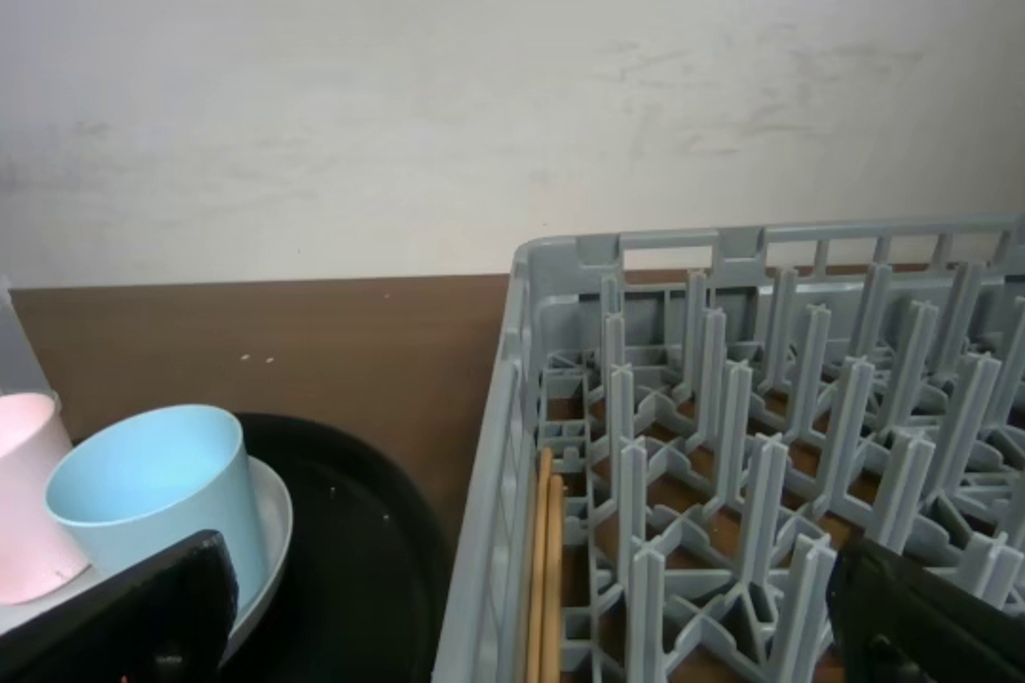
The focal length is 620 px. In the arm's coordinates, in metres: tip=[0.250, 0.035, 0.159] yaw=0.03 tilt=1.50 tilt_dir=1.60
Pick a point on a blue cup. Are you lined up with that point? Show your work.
Blue cup: at (150, 484)
Spot straight below the gripper: below the picture
Gap right in the picture ≈ -0.184 m
Gap up in the picture ≈ 0.150 m
Picture right, in the arm's axes = (cos(yaw), sin(yaw)) = (cos(0.03), sin(0.03)) = (1.000, 0.030)
Picture up, in the arm's axes = (-sin(yaw), cos(yaw)) = (-0.030, 1.000)
Move = gap right × picture right + gap up × picture up = -0.184 × (1.000, 0.030) + 0.150 × (-0.030, 1.000) = (-0.189, 0.144) m
Goal = tip + move = (0.250, 0.035) + (-0.189, 0.144) = (0.061, 0.179) m
Distance to move = √((-0.189)² + 0.144²) = 0.238 m
Lined up (within 0.02 m)? 0.238 ≥ 0.02, so no
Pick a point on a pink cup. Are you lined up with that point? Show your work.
Pink cup: at (27, 566)
Spot straight below the gripper: below the picture
Gap right in the picture ≈ -0.244 m
Gap up in the picture ≈ 0.131 m
Picture right, in the arm's axes = (cos(yaw), sin(yaw)) = (cos(0.03), sin(0.03)) = (1.000, 0.030)
Picture up, in the arm's axes = (-sin(yaw), cos(yaw)) = (-0.030, 1.000)
Move = gap right × picture right + gap up × picture up = -0.244 × (1.000, 0.030) + 0.131 × (-0.030, 1.000) = (-0.248, 0.124) m
Goal = tip + move = (0.250, 0.035) + (-0.248, 0.124) = (0.002, 0.159) m
Distance to move = √((-0.248)² + 0.124²) = 0.277 m
Lined up (within 0.02 m)? 0.277 ≥ 0.02, so no
